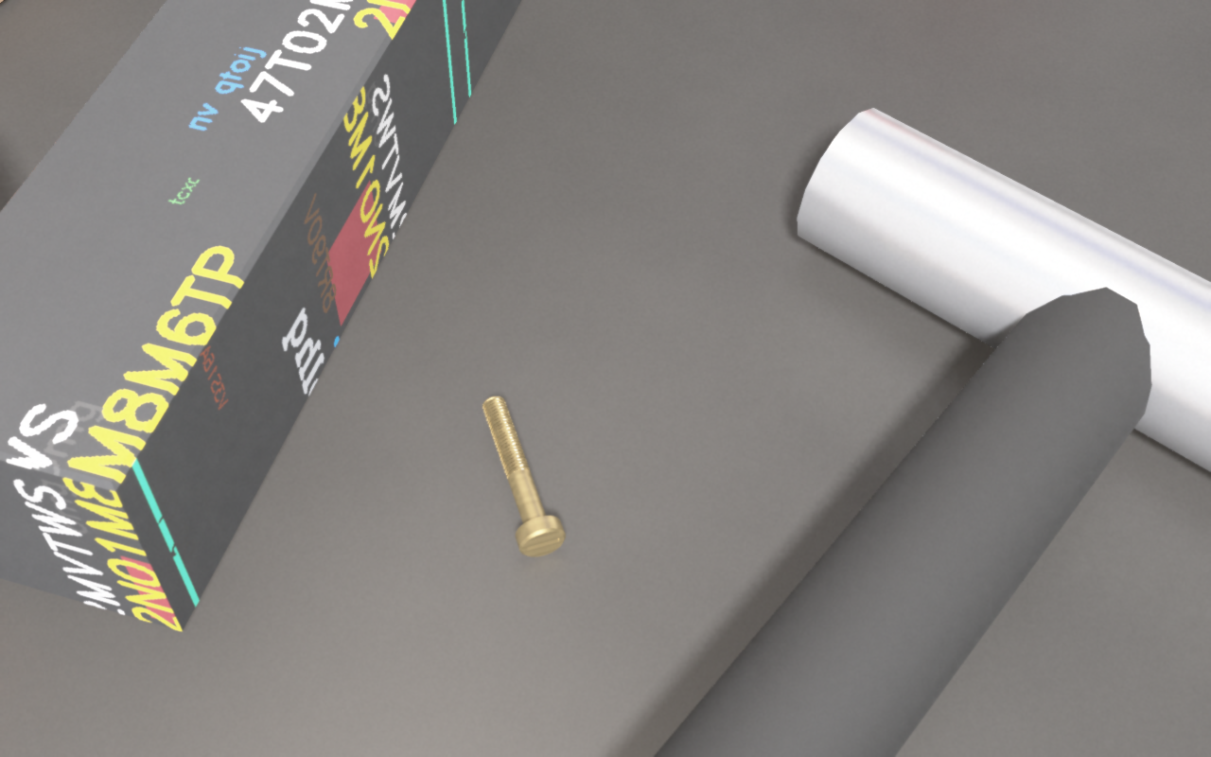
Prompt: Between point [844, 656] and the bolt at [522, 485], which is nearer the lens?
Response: Point [844, 656]

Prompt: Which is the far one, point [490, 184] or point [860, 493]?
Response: Point [490, 184]

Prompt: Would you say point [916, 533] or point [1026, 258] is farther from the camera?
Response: Point [1026, 258]

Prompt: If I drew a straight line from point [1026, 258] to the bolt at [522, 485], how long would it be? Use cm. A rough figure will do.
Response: 9 cm

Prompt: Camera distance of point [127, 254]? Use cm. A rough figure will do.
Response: 21 cm

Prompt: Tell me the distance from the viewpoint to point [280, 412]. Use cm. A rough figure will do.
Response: 23 cm

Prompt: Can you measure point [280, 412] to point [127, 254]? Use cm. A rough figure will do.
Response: 4 cm

